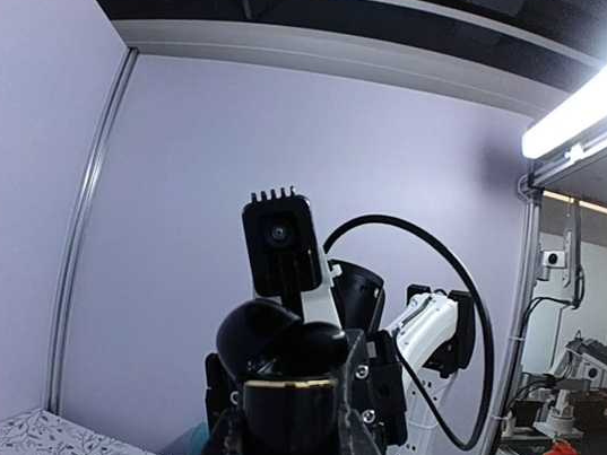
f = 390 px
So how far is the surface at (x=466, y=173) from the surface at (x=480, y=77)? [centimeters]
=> 182.4 cm
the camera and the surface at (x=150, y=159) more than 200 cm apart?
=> no
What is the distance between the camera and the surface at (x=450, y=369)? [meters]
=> 0.490 m
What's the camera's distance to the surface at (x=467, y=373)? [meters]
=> 0.742 m
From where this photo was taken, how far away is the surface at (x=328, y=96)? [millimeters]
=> 852 mm
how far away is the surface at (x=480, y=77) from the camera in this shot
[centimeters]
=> 221.3 cm
